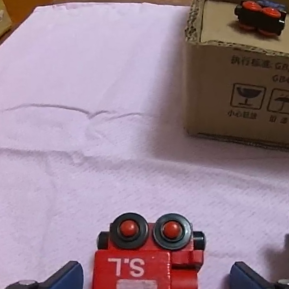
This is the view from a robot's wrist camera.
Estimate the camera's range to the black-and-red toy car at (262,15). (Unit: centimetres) 27.5 cm
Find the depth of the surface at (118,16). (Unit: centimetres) 35.7 cm
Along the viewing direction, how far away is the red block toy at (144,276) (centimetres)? 12.3 cm
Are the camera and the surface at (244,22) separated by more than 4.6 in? yep
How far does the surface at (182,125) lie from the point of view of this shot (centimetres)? 22.3 cm
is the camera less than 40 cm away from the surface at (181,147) yep
